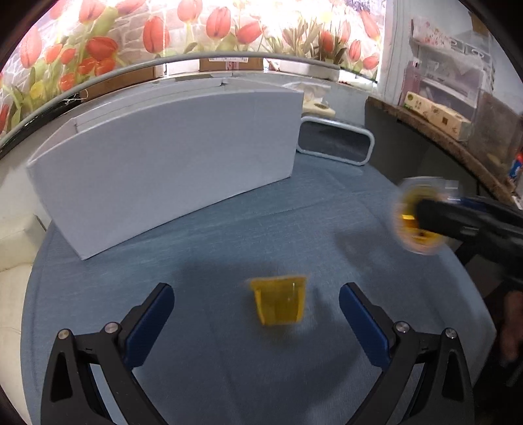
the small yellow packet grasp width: 3.4 cm
